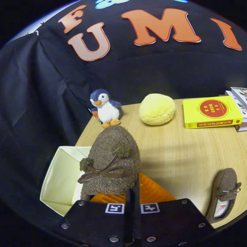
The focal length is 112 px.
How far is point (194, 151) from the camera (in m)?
0.367
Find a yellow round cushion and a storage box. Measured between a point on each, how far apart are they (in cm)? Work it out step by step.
Yellow round cushion: pixel (156, 108), depth ≈ 44.6 cm
Storage box: pixel (61, 178), depth ≈ 31.3 cm
Gap in the image plane ≈ 47.4 cm
Depth gap = 44.6 - 31.3 = 13.3 cm
Total distance = √(gap in the image plane² + depth gap²) = √(47.4² + 13.3²) = 49.2 cm
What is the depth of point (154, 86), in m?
0.659
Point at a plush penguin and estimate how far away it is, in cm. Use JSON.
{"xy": [105, 108], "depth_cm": 55.7}
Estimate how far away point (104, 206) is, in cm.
6.2
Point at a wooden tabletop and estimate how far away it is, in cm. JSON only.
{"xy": [184, 154], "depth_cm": 37.2}
